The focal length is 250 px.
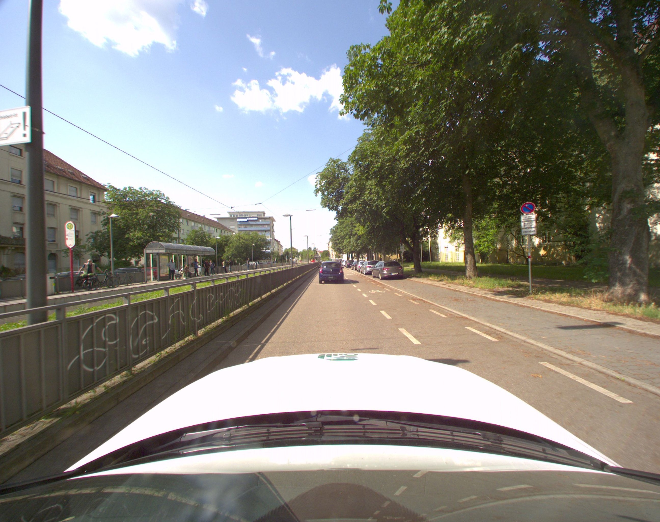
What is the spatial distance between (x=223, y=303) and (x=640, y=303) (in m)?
9.91

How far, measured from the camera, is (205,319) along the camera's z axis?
15.3ft

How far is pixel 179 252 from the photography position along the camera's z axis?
20.4 meters

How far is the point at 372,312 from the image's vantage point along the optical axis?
730cm

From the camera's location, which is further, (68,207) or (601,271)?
(68,207)

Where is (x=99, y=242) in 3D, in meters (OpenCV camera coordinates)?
(-31.64, -2.28, 33.19)

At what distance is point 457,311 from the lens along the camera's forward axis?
7089mm

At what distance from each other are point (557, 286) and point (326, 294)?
9.10 m

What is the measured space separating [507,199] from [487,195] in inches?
50.1

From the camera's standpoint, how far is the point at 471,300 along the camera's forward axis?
8.68 metres

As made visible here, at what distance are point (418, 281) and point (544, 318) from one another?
9.85 meters

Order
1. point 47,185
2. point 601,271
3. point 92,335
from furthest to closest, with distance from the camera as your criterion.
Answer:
point 601,271
point 92,335
point 47,185

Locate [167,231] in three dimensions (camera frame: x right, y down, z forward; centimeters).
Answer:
(-2309, -384, 3412)

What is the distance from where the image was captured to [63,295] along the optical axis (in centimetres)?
1150

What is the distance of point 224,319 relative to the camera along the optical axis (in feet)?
18.0

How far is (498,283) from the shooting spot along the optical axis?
1147cm

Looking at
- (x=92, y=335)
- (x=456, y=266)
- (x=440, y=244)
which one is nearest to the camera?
(x=92, y=335)

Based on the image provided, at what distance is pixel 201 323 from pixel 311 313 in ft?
11.0

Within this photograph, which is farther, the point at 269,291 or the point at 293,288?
the point at 293,288

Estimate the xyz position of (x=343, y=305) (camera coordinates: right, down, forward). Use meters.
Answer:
(0.30, 1.56, 8.42)

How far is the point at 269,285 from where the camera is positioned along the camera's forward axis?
32.0 ft

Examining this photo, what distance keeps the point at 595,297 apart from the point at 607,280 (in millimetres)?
599

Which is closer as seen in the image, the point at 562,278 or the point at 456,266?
the point at 562,278
